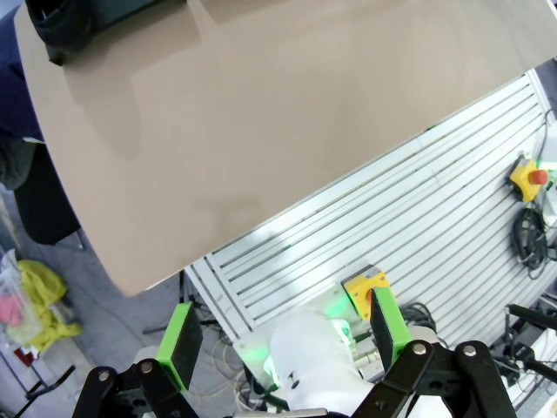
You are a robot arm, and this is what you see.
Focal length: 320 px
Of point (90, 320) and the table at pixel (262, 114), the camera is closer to the table at pixel (262, 114).
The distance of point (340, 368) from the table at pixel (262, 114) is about 15 inches.
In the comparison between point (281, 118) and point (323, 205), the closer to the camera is point (281, 118).
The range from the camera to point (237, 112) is 17 inches.
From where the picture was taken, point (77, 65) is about 15 inches away.
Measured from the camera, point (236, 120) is 17 inches away.
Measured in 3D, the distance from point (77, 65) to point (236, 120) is 11 inches.
